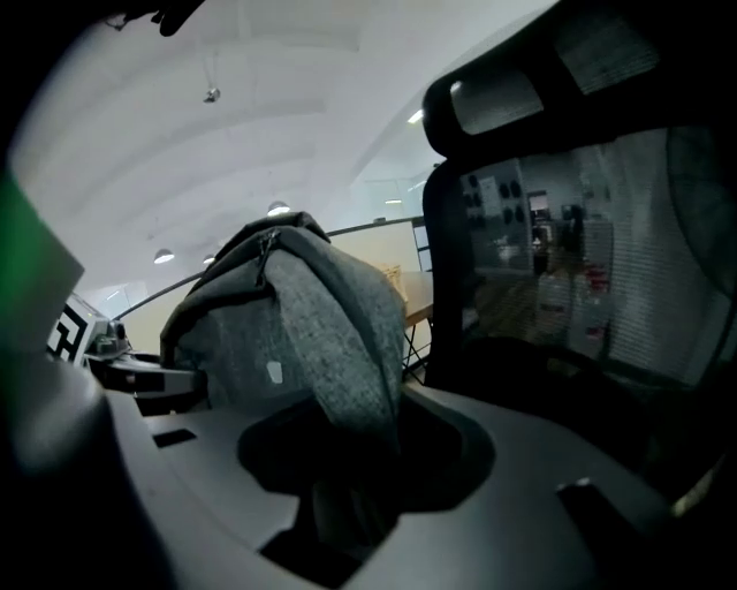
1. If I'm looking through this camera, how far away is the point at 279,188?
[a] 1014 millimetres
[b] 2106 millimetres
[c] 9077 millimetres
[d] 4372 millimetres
d
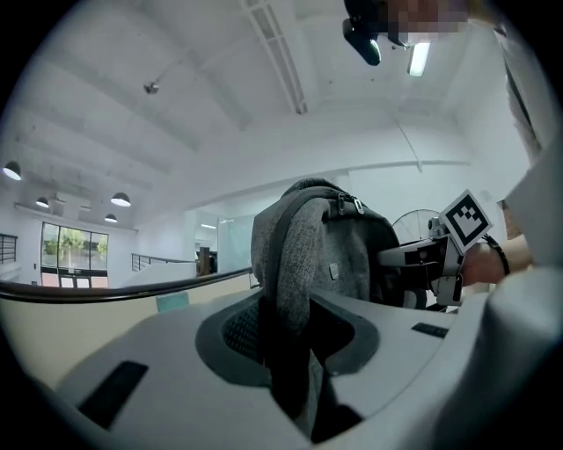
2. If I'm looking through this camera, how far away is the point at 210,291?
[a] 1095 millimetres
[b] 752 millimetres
b
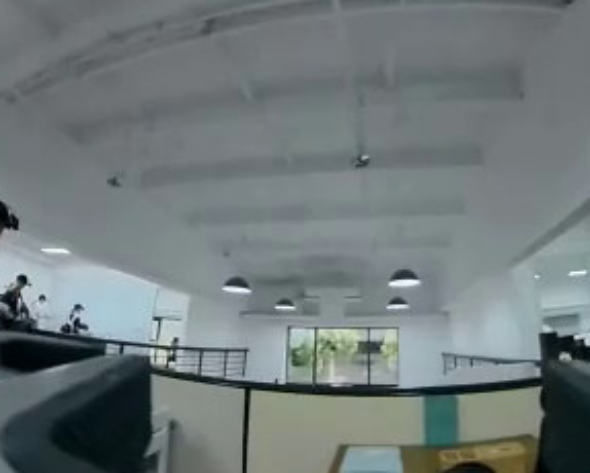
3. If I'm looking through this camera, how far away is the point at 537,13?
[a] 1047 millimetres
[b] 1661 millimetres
b
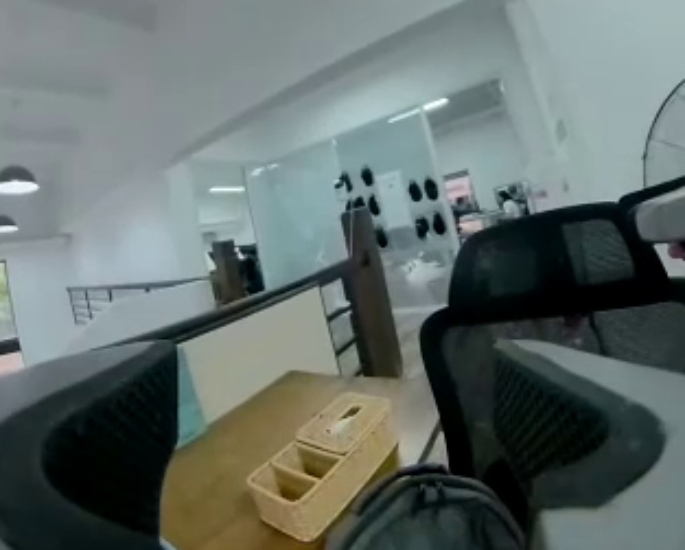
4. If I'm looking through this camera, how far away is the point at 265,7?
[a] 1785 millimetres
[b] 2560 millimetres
a
